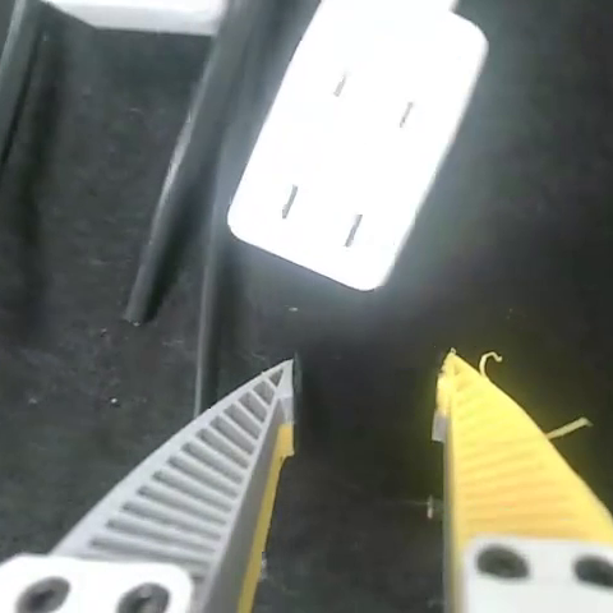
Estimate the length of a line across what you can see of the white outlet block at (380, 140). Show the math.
True size ≈ 3.0 cm
Endpoints: (277, 95), (439, 166)
Apparent size = √((439 − 277)² + (166 − 95)²) = 177 px
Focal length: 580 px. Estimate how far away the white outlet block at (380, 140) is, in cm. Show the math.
Distance from the camera = focal length × true size ÷ apparent size = 580 × 3.0 ÷ 177 = 9.8 cm
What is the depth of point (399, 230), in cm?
10.1
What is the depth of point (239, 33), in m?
0.103
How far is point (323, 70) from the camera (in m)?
0.096
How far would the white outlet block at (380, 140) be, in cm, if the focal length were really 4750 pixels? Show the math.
Distance from the camera = focal length × true size ÷ apparent size = 4750 × 3.0 ÷ 177 = 80.5 cm
